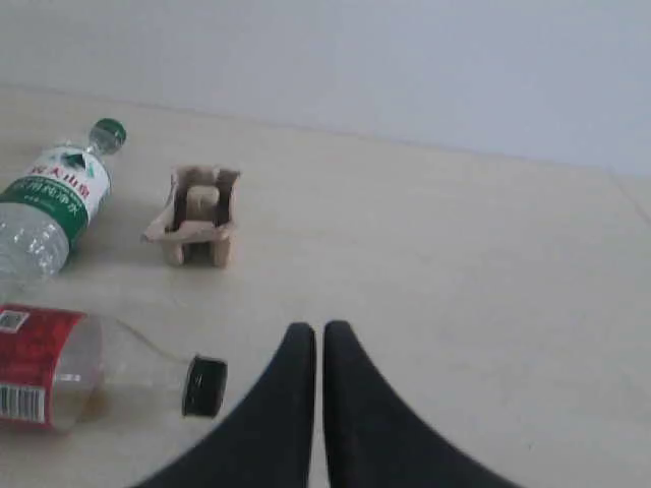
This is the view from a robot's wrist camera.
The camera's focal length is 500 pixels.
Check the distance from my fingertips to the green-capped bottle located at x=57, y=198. Approx. 33.0 cm.
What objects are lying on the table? Two plastic bottles and a molded cardboard piece.
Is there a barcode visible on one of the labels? Yes, a barcode is visible on a red label.
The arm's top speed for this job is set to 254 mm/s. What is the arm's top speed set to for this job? The arm's top speed is set to 254 mm/s.
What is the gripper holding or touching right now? The gripper does not appear to be holding or touching anything.
